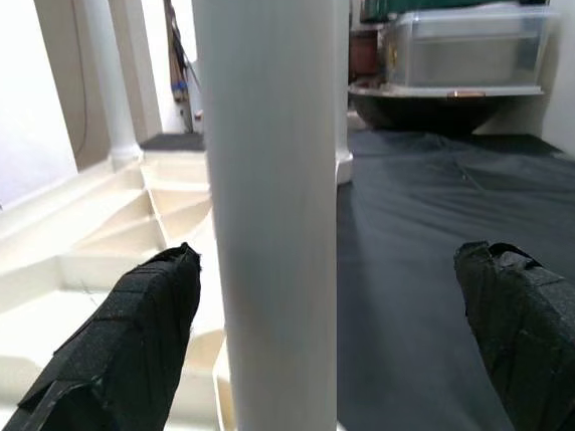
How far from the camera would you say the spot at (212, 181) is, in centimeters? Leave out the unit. 9.6
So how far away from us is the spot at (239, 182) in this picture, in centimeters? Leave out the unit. 9.0
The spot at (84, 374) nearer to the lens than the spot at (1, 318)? Yes.
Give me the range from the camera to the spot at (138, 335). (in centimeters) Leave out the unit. 7.0
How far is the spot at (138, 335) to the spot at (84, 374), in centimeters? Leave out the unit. 1.1
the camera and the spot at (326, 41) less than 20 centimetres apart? Yes.
